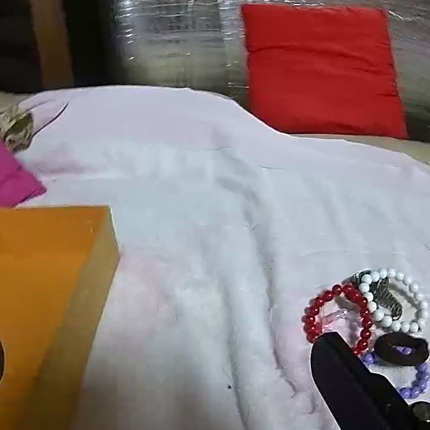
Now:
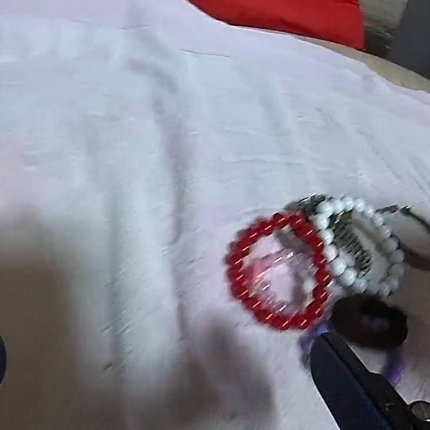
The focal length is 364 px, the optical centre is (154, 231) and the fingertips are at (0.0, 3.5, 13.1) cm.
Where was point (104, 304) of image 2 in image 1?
[226, 351]
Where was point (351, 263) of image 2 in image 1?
[388, 313]
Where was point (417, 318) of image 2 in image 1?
out of view
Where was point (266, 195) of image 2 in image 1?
[328, 275]
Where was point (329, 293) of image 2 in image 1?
[372, 334]
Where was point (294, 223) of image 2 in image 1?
[346, 290]
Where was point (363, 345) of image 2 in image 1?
[395, 365]
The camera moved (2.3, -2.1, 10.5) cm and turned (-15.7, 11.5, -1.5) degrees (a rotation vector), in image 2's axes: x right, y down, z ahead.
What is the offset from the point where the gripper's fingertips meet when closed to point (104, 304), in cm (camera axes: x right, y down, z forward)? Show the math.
Match in image 1: (226, 351)
Lens distortion: too large to triangulate
Estimated depth ≈ 18.0 cm
Right of the camera = (x - centre x) · depth / focal length = (104 - 154) · 18.0 / 364 = -2.5 cm
Down from the camera = (y - centre y) · depth / focal length = (304 - 231) · 18.0 / 364 = 3.6 cm
From the fingertips = (right, down, depth) - fingertips = (-2.5, 3.6, 18.0) - (0.0, 3.5, 13.1) = (-2.5, 0.1, 4.9) cm
Between the fingers? no
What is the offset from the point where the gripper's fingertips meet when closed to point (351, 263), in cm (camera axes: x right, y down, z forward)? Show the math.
Match in image 1: (388, 313)
Lens distortion: too large to triangulate
Estimated depth ≈ 18.9 cm
Right of the camera ≈ 11.5 cm
Down from the camera ≈ 1.9 cm
From the fingertips = (right, down, depth) - fingertips = (11.5, 1.9, 18.9) - (0.0, 3.5, 13.1) = (11.5, -1.6, 5.8) cm
Between the fingers? no
